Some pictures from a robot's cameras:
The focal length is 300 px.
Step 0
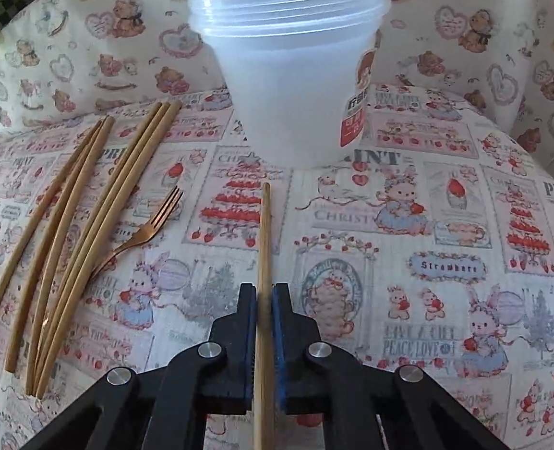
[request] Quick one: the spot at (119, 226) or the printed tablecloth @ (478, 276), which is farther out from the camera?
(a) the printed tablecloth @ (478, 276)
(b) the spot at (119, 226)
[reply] (b) the spot at (119, 226)
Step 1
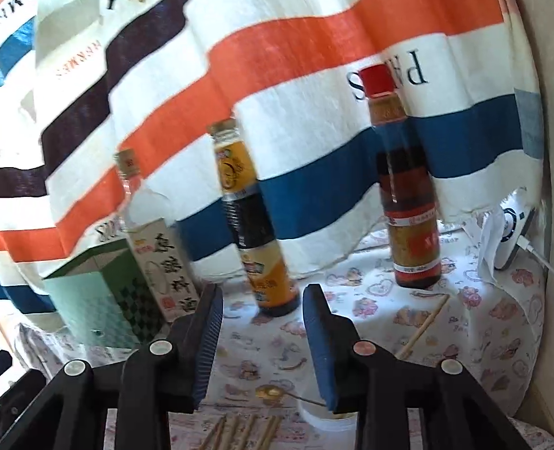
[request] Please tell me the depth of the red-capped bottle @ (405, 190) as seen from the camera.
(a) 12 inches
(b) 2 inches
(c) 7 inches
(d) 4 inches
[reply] (a) 12 inches
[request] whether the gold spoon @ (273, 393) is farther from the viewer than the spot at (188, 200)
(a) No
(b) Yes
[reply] (a) No
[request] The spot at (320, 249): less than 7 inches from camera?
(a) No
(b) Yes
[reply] (a) No
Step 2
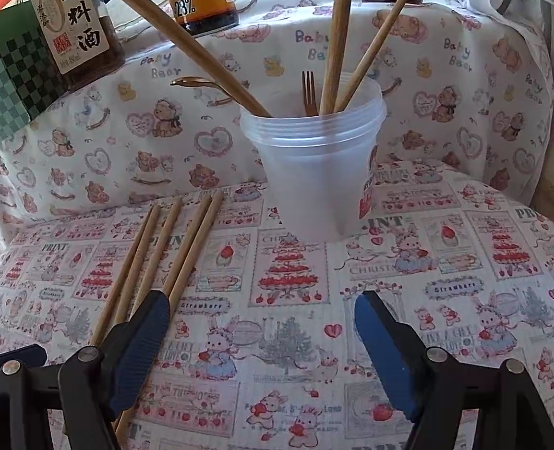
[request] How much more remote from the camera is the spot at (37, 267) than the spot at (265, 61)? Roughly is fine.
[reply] 2 inches
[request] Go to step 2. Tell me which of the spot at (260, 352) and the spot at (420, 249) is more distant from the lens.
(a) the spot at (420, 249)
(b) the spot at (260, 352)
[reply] (a) the spot at (420, 249)
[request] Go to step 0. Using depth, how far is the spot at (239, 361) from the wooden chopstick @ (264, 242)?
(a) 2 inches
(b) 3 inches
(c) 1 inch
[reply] (b) 3 inches
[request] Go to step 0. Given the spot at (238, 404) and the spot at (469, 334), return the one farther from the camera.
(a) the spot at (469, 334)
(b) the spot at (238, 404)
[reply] (a) the spot at (469, 334)
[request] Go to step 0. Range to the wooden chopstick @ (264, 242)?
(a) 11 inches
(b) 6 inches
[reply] (b) 6 inches
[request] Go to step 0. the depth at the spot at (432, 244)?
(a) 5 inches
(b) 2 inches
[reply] (a) 5 inches
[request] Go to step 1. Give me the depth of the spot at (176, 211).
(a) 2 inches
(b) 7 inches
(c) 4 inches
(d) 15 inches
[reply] (d) 15 inches
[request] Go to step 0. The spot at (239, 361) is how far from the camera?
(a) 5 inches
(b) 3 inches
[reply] (b) 3 inches
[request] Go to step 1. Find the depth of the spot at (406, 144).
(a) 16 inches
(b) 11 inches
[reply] (b) 11 inches
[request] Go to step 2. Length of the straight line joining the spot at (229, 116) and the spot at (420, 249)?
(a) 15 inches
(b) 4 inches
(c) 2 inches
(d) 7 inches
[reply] (d) 7 inches
